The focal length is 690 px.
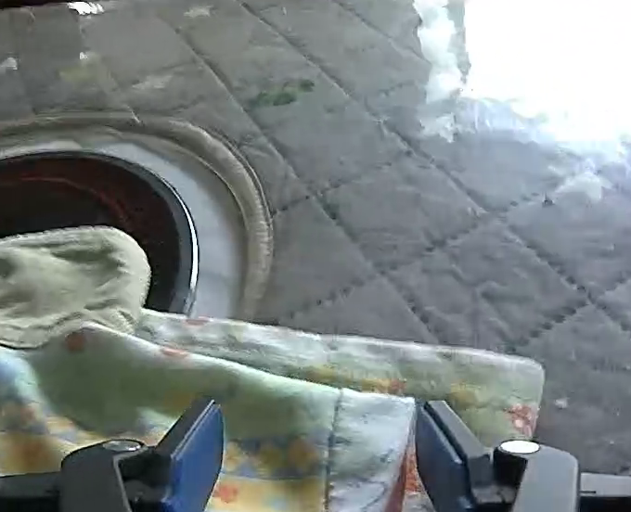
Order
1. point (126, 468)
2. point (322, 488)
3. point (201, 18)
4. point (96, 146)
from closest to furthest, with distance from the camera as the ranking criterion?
point (126, 468) → point (322, 488) → point (96, 146) → point (201, 18)

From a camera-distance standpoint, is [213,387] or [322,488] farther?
[213,387]

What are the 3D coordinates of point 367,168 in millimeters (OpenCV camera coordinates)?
(22, -38, 297)

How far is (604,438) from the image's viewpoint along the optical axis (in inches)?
7.12

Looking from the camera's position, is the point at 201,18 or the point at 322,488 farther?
the point at 201,18

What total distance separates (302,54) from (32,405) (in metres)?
0.27

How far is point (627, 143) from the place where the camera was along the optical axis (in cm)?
28.6

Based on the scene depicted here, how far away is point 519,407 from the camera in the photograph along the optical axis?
18.4 centimetres

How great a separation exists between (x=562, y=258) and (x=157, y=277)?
155 millimetres

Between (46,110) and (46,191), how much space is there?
0.09m

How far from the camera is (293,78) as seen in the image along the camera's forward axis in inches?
14.62

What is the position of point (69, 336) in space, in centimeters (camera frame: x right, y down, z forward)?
(-7.8, 2.6, 20.9)

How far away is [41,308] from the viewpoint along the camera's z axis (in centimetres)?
23.9

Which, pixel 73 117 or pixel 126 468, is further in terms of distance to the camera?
pixel 73 117

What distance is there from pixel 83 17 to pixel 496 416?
0.48m

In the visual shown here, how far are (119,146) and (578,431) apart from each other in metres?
0.26

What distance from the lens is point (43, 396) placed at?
0.20 metres

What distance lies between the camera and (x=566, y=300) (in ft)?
0.73

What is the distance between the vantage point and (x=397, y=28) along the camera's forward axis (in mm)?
405

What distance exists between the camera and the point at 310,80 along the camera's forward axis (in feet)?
1.21

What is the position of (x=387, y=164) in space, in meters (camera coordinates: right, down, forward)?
(0.031, -0.040, 0.297)

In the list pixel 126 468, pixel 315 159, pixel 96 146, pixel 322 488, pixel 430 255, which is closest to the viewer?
pixel 126 468

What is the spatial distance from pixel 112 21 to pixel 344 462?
43.3 cm
